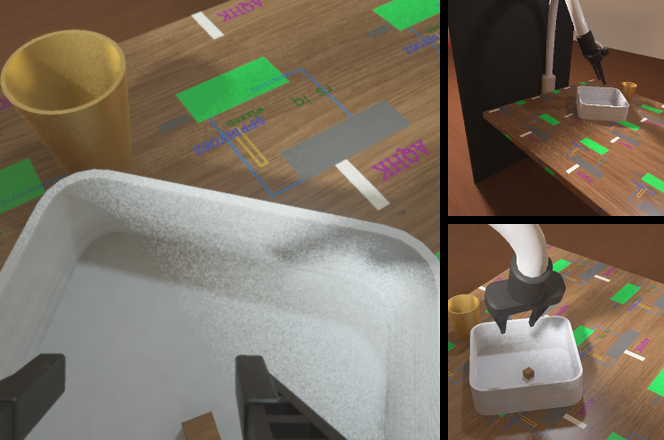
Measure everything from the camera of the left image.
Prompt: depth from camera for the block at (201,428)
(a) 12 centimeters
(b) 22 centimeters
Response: b

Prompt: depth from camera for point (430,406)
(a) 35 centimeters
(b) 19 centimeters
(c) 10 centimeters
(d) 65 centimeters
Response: b

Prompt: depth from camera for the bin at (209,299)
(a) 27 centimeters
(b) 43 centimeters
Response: a

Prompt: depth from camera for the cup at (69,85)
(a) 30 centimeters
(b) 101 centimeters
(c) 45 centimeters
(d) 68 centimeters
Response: a

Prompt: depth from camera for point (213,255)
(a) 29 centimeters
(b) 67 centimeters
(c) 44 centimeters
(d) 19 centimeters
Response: a

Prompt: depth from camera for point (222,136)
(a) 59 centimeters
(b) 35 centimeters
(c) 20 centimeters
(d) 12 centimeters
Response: b

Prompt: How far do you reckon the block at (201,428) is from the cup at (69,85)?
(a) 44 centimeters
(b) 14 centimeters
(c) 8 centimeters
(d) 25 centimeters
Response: d

